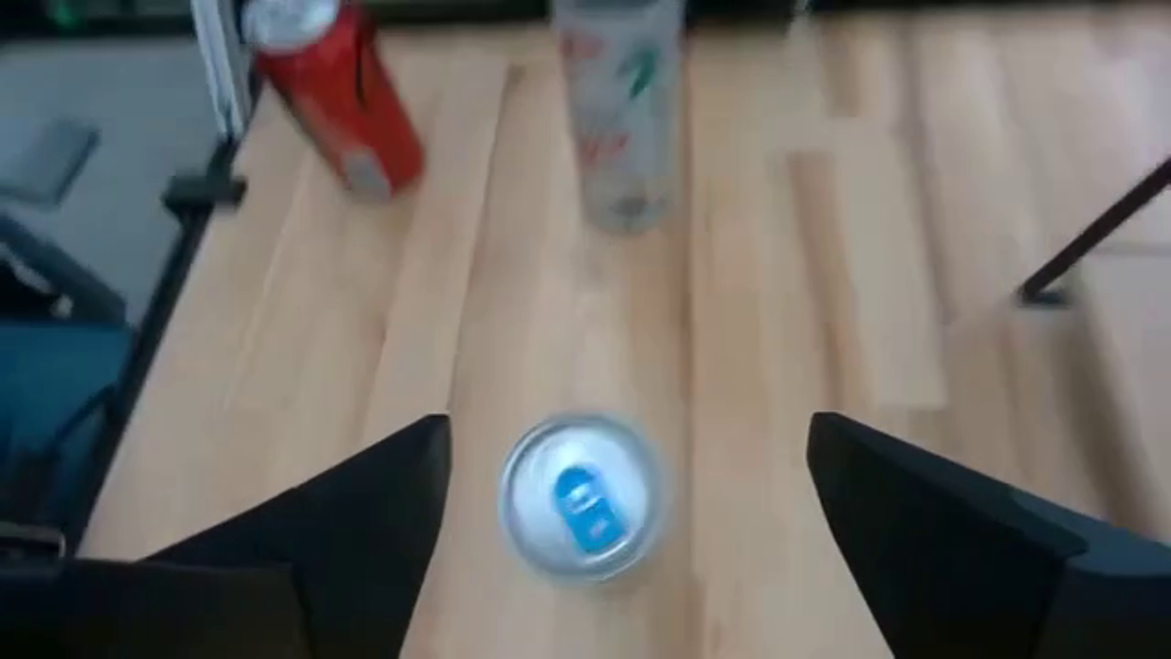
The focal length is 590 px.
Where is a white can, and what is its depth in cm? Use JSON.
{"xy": [615, 33], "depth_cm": 25.2}
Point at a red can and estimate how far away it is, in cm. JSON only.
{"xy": [311, 35], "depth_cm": 31.3}
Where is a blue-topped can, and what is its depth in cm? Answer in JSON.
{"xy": [582, 496], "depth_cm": 17.8}
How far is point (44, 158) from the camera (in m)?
0.463
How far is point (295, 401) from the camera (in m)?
0.350
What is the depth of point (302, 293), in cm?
38.5
